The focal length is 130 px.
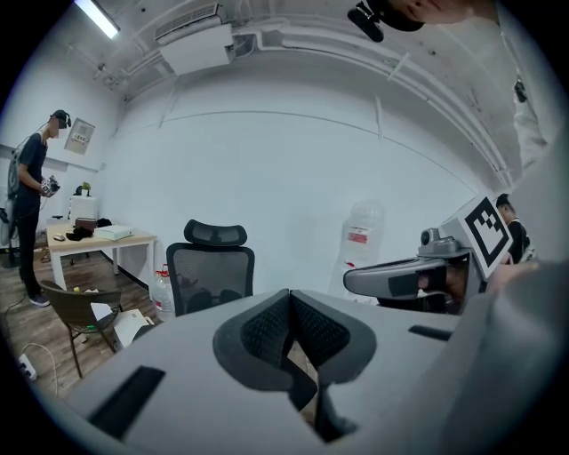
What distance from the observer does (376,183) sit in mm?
1048

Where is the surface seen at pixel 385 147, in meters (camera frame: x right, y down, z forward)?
(0.981, -0.762, 1.030)

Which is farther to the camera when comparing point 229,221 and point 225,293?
point 229,221

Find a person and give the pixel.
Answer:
(31, 199)

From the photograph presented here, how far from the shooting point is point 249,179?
1.060 metres

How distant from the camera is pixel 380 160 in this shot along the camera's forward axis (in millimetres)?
1038

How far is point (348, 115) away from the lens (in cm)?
102.2

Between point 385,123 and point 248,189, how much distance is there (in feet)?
5.151

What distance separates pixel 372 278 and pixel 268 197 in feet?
3.324

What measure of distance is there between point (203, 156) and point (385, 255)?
1.934 m

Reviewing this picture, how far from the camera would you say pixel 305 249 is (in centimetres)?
105.9

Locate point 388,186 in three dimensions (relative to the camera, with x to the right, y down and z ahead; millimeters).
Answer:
(954, -365, 1046)

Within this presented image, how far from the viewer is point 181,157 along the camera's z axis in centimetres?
106.7

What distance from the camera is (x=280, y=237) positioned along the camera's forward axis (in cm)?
106.0

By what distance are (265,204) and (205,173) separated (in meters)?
0.634

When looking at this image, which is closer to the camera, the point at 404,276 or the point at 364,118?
the point at 404,276

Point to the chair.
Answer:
(211, 267)

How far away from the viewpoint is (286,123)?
3.429 ft

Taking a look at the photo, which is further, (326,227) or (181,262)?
(326,227)
